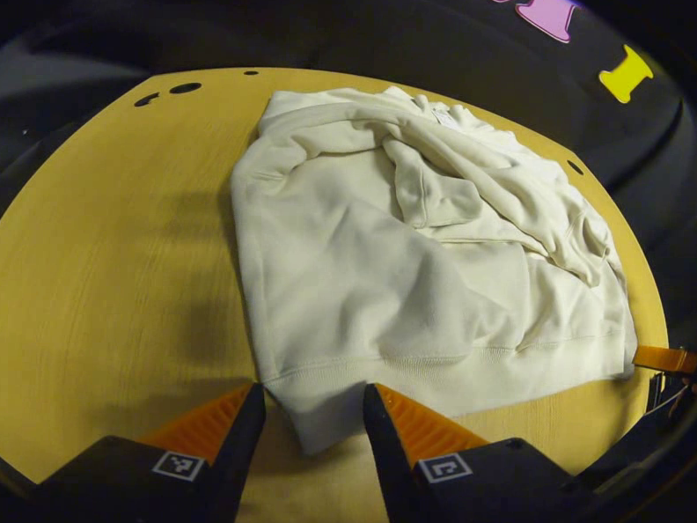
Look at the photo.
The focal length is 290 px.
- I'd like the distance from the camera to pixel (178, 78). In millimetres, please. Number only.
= 348
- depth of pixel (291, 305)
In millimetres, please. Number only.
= 160
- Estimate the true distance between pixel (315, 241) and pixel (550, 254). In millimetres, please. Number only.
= 232
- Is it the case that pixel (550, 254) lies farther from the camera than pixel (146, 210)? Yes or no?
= Yes
